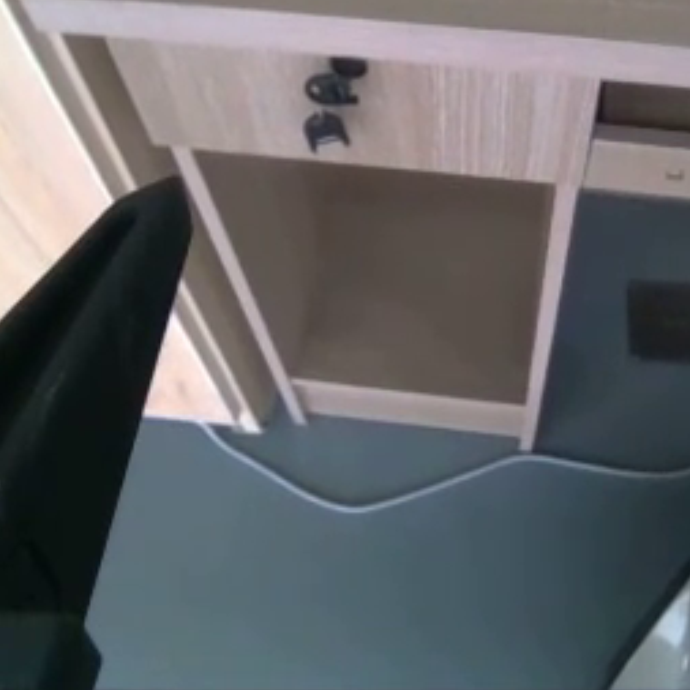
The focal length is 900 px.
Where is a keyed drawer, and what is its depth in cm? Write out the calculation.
Pixel: (470, 124)
Opposite edges: (133, 93), (587, 132)
Span in the image = sqrt((587 - 133)^2 + (132 - 93)^2) = 456 px
Real span: about 28.4 cm
Distance from the camera = focal length * real span / span in the image = 900 * 28.4 / 456 = 56.1 cm
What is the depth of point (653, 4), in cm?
47.8
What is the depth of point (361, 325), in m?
1.015
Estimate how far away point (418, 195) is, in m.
1.108
